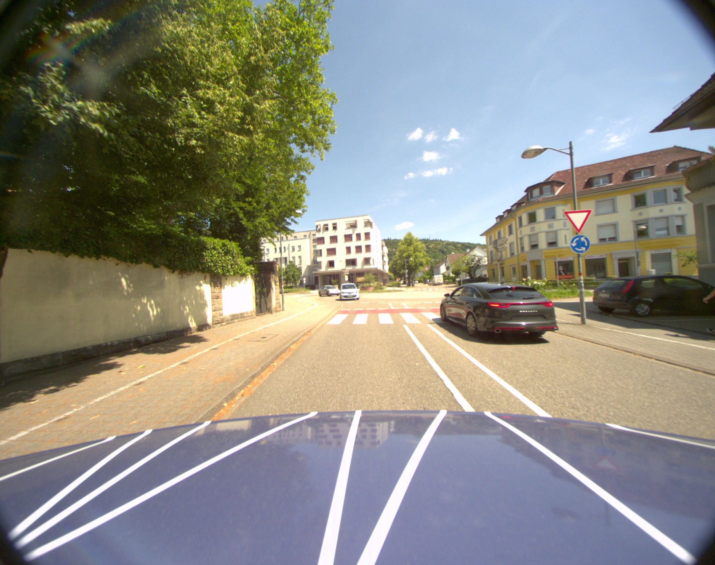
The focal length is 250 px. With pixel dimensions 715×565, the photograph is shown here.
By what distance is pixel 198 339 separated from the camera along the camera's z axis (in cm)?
746

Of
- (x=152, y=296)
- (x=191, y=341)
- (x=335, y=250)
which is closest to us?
(x=152, y=296)

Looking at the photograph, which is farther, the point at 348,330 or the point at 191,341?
the point at 348,330

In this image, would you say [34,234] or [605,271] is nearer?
[34,234]

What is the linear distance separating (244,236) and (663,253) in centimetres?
4212

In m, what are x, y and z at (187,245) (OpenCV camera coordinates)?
(-5.22, -1.22, 7.65)

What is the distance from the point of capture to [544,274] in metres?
32.2

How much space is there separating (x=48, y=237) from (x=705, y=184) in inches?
782

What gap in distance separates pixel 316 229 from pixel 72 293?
5796cm

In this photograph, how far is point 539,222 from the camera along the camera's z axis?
3242 centimetres

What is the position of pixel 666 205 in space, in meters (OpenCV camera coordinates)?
(33.15, -8.58, 27.02)

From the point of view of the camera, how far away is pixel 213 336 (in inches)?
315

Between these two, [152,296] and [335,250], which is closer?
[152,296]

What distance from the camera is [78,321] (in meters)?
4.85

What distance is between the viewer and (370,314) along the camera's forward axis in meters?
12.9

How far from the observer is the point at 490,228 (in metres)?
46.2

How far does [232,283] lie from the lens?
9.98 m

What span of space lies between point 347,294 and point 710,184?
64.4 ft

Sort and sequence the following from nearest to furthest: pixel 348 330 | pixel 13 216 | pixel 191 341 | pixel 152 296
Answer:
pixel 13 216
pixel 152 296
pixel 191 341
pixel 348 330

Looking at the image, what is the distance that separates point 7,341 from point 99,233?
9.33 feet

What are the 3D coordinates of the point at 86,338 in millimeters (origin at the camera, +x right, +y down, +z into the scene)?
(-5395, 1057, 4969)

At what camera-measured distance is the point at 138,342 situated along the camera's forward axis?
6.01 meters

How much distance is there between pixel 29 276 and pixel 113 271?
4.39 feet
